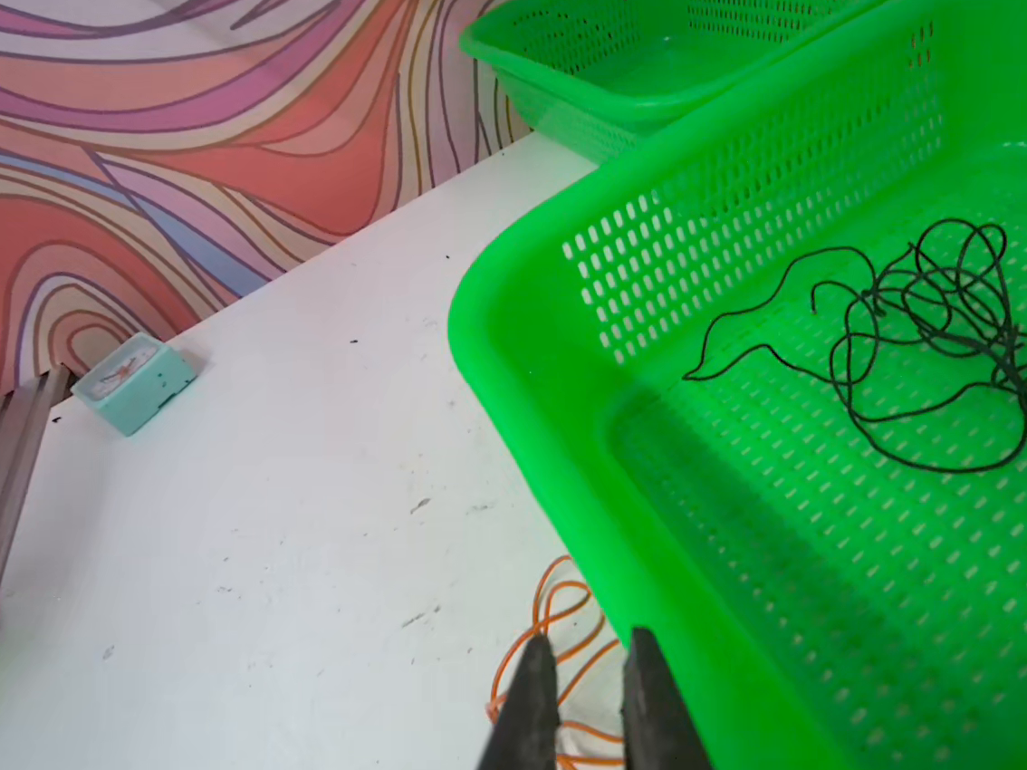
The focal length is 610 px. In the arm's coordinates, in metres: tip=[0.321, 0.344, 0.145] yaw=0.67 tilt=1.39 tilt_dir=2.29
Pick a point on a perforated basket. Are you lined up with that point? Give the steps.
Perforated basket: at (968, 670)
Going straight down, the gripper lands: below the picture
Error right in the picture ≈ 0.091 m
Error up in the picture ≈ 0.040 m
Picture right, in the arm's axes = (cos(yaw), sin(yaw)) = (cos(0.67), sin(0.67)) = (0.784, 0.621)
Picture up, in the arm's axes = (-sin(yaw), cos(yaw)) = (-0.621, 0.784)
Move = error right × picture right + error up × picture up = 0.091 × (0.784, 0.621) + 0.040 × (-0.621, 0.784) = (0.047, 0.088) m
Target = tip + move = (0.321, 0.344) + (0.047, 0.088) = (0.368, 0.432) m
Length of the move = √(0.047² + 0.088²) = 0.100 m
Lined up (within 0.02 m)? 0.100 ≥ 0.02, so no
